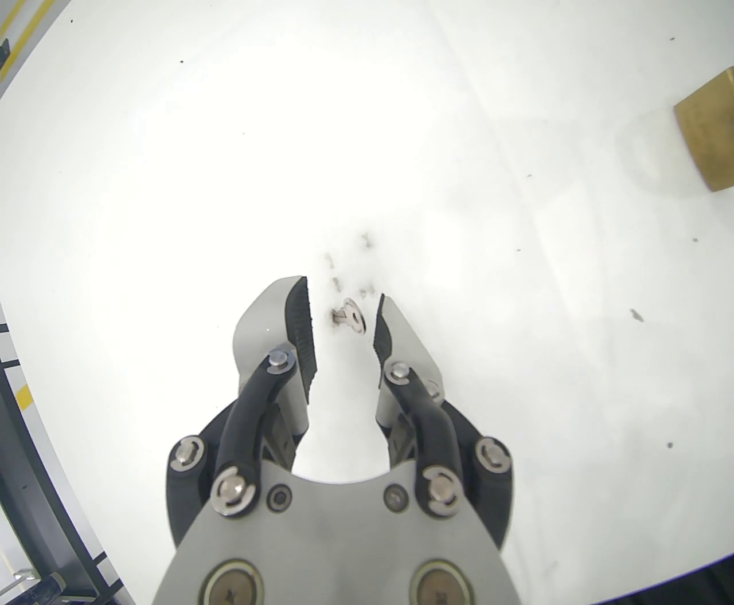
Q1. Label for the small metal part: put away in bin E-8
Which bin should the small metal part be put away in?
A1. Bin E-8

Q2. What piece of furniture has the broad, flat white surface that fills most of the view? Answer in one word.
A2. Table

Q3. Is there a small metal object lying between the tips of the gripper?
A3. Yes, there is.

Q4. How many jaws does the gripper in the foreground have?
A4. The gripper has two jaws.

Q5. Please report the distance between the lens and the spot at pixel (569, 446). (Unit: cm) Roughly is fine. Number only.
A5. 14

